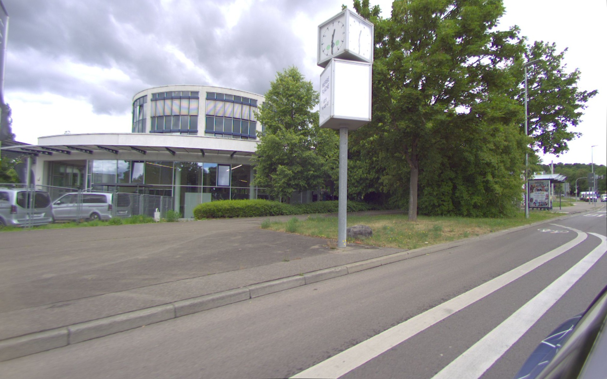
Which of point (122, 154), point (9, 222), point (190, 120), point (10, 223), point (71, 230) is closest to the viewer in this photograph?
point (71, 230)

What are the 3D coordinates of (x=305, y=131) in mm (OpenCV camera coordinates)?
(372, -3367, 20082)

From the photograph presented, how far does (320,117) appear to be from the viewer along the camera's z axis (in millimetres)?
7893

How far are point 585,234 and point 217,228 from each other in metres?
12.7

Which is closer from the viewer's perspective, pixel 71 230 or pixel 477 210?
pixel 71 230

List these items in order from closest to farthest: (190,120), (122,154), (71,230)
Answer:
(71,230)
(122,154)
(190,120)

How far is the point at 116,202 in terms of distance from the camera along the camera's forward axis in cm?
1633

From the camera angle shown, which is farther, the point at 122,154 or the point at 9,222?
the point at 122,154

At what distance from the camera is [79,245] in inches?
300

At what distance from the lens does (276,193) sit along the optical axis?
19632 millimetres

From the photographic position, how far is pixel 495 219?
12996 mm

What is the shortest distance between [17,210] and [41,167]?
15.2 metres

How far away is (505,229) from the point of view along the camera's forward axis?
10966 mm

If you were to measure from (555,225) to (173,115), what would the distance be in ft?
108

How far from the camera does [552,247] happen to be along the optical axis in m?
8.14

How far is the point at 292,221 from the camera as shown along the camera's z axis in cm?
1272

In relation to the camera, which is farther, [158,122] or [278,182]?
[158,122]

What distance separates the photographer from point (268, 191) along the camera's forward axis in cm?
2091

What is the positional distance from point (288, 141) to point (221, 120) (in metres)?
18.4

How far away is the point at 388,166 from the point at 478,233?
10.5 metres

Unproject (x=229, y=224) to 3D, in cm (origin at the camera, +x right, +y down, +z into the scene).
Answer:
(-276, 148, 1248)

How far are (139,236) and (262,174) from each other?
42.1 ft

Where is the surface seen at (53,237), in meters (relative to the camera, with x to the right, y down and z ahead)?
(-6.95, 1.42, 8.88)
